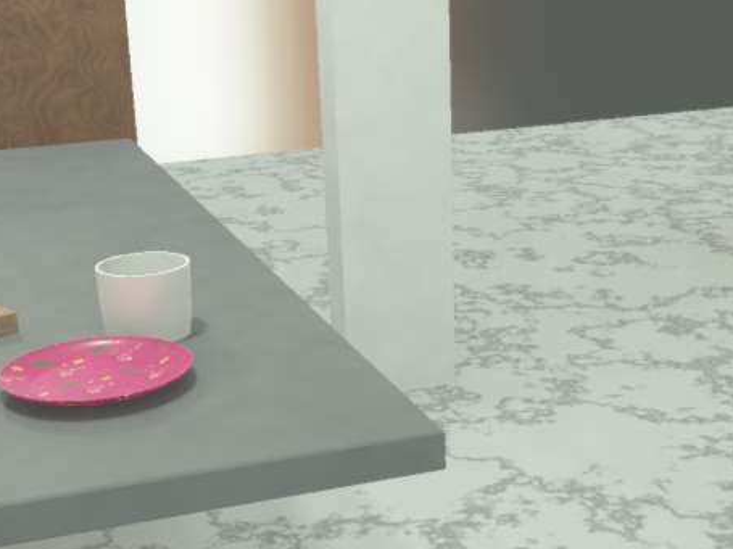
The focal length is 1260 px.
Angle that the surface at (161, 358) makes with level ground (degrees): 21°
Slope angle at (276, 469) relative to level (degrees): 89°
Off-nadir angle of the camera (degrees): 74°
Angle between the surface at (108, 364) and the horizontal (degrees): 1°
